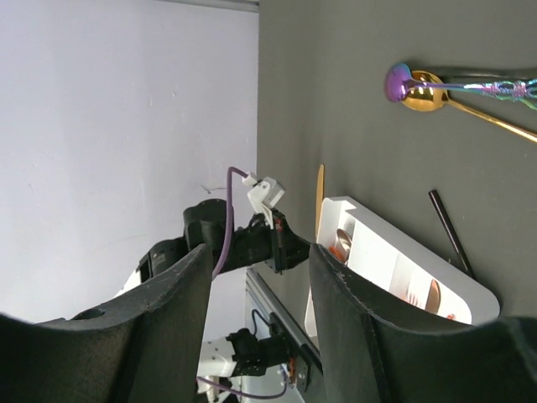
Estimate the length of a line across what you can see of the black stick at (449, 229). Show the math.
Physical span ~ 9.4 cm
Edge pixels: (432, 191), (470, 276)
Span in the image = sqrt((470 - 432)**2 + (276 - 191)**2) = 93 px
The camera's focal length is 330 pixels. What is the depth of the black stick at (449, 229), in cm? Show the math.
Depth = focal length * physical span / span in the image = 330 * 9.4 / 93 = 33.4 cm
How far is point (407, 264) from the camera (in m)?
0.373
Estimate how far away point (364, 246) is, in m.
0.443
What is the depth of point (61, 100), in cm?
71.5
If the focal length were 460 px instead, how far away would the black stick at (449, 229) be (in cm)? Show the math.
Depth = focal length * physical span / span in the image = 460 * 9.4 / 93 = 46.5 cm
